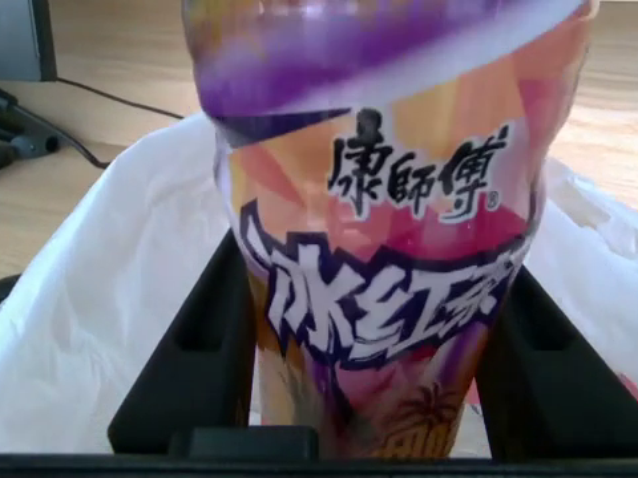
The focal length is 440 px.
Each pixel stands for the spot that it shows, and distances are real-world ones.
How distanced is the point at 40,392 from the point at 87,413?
0.023m

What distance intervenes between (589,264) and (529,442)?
0.160m

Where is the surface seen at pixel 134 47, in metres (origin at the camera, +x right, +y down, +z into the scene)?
(-0.178, -0.186, 0.429)

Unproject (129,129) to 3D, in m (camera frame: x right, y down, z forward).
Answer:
(-0.200, -0.116, 0.468)

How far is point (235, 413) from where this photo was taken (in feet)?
0.252

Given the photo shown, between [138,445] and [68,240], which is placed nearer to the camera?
[138,445]

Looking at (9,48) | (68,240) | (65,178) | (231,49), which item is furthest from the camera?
(65,178)

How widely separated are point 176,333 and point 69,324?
0.204ft

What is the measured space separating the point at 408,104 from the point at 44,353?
0.382ft

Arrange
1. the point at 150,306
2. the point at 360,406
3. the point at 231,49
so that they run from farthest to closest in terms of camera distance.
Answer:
1. the point at 150,306
2. the point at 360,406
3. the point at 231,49

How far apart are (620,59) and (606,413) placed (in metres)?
0.348

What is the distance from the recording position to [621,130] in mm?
343

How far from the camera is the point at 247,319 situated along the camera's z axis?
0.089 meters

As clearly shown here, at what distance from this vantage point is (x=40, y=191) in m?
0.382

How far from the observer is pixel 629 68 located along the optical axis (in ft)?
1.056

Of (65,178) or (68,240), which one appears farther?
(65,178)

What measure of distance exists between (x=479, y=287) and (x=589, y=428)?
2.7 cm

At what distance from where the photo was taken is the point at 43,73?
0.294 m

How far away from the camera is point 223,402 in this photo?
71mm

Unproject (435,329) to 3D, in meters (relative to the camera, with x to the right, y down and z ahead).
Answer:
(0.019, 0.015, 0.072)

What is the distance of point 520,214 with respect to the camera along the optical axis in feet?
0.215

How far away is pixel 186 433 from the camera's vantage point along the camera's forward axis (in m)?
0.065
